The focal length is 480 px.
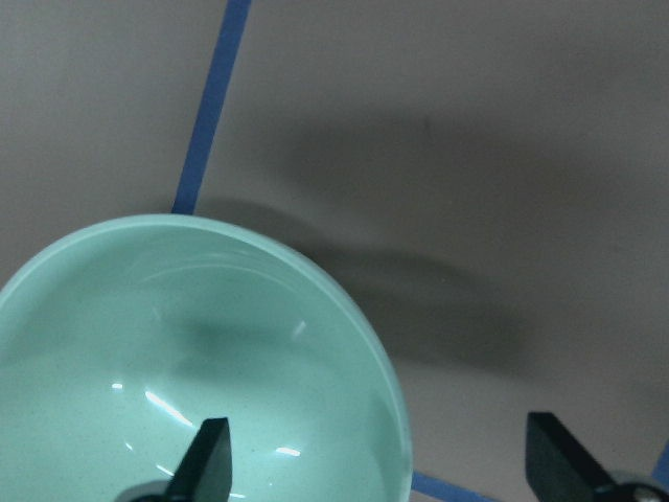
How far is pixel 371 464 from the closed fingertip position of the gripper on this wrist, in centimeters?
3.1

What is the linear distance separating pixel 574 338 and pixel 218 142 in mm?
170

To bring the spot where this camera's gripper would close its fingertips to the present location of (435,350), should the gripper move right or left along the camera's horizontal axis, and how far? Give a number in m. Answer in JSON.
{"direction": "right", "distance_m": 0.030}

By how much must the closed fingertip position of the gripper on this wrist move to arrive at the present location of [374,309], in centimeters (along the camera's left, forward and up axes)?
(-0.4, 4.7, 3.3)

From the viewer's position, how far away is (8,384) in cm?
16.7

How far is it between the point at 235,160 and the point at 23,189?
3.94 inches

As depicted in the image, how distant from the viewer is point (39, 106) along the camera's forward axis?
212mm

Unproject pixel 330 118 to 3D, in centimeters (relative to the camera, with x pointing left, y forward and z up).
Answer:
(0.3, 19.9, 5.5)

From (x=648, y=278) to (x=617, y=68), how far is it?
83 mm

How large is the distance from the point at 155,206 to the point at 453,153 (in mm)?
129

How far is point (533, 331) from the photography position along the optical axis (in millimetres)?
202

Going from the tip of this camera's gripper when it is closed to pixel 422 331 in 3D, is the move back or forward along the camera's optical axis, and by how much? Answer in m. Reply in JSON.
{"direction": "forward", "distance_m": 0.047}

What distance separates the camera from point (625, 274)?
0.195 m

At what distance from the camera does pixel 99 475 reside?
19.1 cm

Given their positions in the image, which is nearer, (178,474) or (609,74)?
(178,474)

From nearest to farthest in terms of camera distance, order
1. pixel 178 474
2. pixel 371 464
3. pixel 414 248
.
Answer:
pixel 178 474, pixel 371 464, pixel 414 248

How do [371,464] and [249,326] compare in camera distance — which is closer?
[371,464]

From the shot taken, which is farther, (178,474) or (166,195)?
(166,195)

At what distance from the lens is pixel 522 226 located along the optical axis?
0.196 m

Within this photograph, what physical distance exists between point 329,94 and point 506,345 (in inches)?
5.02

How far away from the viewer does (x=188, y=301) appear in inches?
8.00

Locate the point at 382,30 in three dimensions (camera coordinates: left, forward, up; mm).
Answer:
(-18, 192, 88)

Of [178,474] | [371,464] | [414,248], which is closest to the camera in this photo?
[178,474]

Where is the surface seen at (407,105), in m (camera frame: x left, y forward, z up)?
(-0.028, 0.195, 0.059)

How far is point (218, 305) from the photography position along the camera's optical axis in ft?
0.669

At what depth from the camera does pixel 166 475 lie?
0.204 meters

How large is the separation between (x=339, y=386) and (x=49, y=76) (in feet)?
0.597
